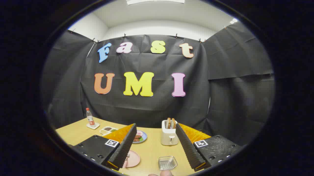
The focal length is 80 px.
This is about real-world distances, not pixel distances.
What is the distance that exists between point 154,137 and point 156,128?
0.150 m

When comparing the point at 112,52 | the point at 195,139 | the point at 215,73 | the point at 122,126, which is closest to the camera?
the point at 195,139

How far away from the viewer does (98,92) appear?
0.781m

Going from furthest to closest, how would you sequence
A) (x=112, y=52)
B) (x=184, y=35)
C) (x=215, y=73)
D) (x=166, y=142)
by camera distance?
(x=184, y=35) → (x=112, y=52) → (x=215, y=73) → (x=166, y=142)

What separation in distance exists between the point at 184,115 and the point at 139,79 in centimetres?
71.9

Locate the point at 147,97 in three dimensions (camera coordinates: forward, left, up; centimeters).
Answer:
(86.5, 12.9, -9.9)

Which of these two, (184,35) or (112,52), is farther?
(184,35)

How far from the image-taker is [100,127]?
50.3 centimetres

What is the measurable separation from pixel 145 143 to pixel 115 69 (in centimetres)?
95.2

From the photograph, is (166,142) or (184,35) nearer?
(166,142)

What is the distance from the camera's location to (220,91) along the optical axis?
2.253ft

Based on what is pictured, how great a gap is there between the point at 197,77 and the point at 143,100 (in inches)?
28.69

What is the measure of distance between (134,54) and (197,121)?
4.224ft

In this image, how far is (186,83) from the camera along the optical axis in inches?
35.64

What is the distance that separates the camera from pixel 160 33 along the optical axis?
97.7 centimetres

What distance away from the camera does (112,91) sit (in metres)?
0.823

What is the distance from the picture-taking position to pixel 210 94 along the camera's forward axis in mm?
849

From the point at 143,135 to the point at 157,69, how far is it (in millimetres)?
824

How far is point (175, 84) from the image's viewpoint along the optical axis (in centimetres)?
90.2

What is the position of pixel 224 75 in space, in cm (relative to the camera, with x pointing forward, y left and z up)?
(63.2, -72.6, 17.5)

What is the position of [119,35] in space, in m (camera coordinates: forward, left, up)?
(0.851, 0.639, 1.005)

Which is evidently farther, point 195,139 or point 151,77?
point 151,77

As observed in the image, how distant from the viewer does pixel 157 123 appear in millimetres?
832
